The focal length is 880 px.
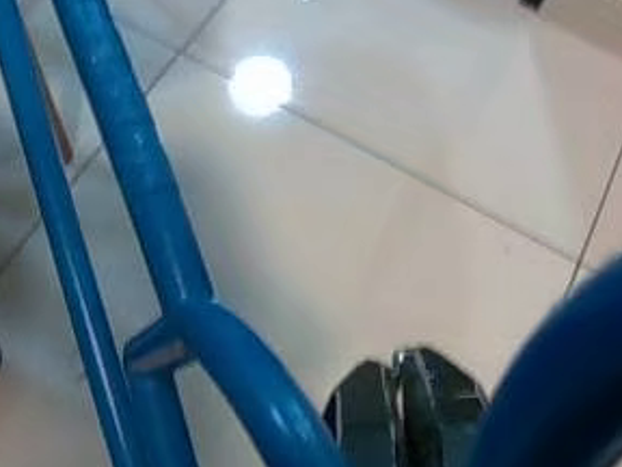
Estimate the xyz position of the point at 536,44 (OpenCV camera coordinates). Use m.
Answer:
(0.311, -0.260, 1.195)

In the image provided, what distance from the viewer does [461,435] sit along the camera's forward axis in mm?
80

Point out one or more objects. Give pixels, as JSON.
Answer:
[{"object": "blue hanger", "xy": [96, 143]}]

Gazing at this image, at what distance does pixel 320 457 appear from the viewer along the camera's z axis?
70 mm

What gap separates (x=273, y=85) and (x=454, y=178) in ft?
0.850

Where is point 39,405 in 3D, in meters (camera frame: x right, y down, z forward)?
(-0.275, 0.175, 0.896)

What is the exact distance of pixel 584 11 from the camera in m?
1.122

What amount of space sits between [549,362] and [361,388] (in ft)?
0.141

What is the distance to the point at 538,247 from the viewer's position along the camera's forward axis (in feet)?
3.387

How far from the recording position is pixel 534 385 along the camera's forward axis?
0.051m

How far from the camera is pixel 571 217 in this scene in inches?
41.57

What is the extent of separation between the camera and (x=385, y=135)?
1.096 m

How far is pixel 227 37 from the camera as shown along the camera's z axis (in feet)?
3.772
